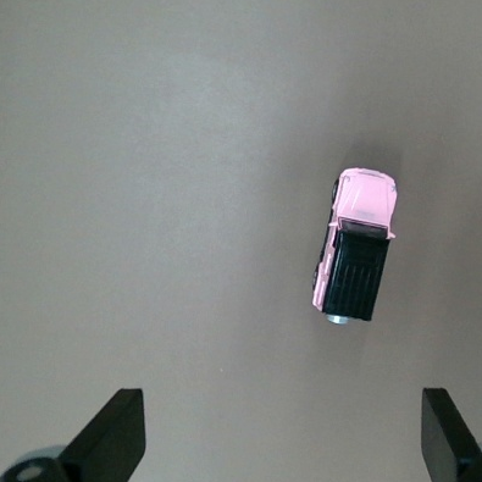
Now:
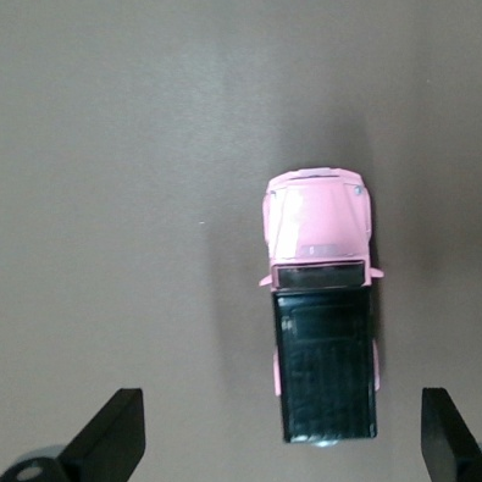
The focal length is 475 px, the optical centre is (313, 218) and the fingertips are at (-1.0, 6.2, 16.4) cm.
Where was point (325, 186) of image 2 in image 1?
[376, 181]
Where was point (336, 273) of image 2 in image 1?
[371, 229]
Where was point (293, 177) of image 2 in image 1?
[359, 172]
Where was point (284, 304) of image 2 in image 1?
[343, 237]
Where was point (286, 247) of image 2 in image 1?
[347, 208]
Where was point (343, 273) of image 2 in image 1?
[375, 230]
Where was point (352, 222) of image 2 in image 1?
[385, 204]
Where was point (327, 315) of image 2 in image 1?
[364, 249]
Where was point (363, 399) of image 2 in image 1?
[370, 298]
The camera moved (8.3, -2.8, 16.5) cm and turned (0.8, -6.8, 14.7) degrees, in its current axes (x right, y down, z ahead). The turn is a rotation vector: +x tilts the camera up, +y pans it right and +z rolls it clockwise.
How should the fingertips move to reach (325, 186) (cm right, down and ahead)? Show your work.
Match in image 1: (376, 181)
Lens distortion: small
Corrected for the turn = (376, 181) rotated by (-0.8, 6.8, -14.7) degrees = (423, 164)
Disparity in x = 423 − 325 = 98 px
Pixels from centre = 423 − 313 = 110 px
Depth = (focal length × move right − pixels from centre × move ahead) ÷ disparity = (475 × 8.3 − 110 × 16.5) ÷ 98 = (3942.5 − 1815) ÷ 98 = 2127.5 ÷ 98 = 21.7 cm
Right of the camera = (x − centre x) × depth ÷ focal length = (325 − 313) × 21.7 ÷ 475 = 0.5 cm
Down from the camera = (y − centre y) × depth ÷ focal length = (186 − 218) × 21.7 ÷ 475 = -1.5 cm
Offset = (right, down, depth) − fingertips = (0.5, -1.5, 21.7) − (-1.0, 6.2, 16.4) = (1.5, -7.7, 5.3) cm
Between the fingers? no
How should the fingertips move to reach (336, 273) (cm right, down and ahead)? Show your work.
Match in image 1: (371, 229)
Lens distortion: small
Corrected for the turn = (371, 229) rotated by (-0.8, 6.8, -14.7) degrees = (431, 213)
Disparity in x = 431 − 336 = 95 px
Pixels from centre = 431 − 313 = 118 px
Depth = (focal length × move right − pixels from centre × move ahead) ÷ disparity = (475 × 8.3 − 118 × 16.5) ÷ 95 = (3942.5 − 1947) ÷ 95 = 1995.5 ÷ 95 = 21.0 cm
Right of the camera = (x − centre x) × depth ÷ focal length = (336 − 313) × 21.0 ÷ 475 = 1.0 cm
Down from the camera = (y − centre y) × depth ÷ focal length = (273 − 218) × 21.0 ÷ 475 = 2.4 cm
Offset = (right, down, depth) − fingertips = (1.0, 2.4, 21.0) − (-1.0, 6.2, 16.4) = (2.0, -3.8, 4.6) cm
Between the fingers? no
